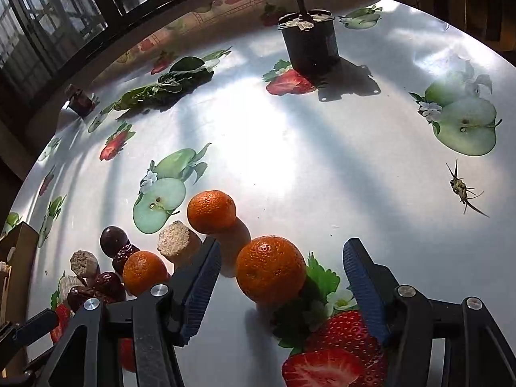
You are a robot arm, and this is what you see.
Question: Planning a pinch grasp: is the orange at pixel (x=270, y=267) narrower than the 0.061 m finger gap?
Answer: yes

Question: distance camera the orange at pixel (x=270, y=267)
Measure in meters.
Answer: Around 0.106 m.

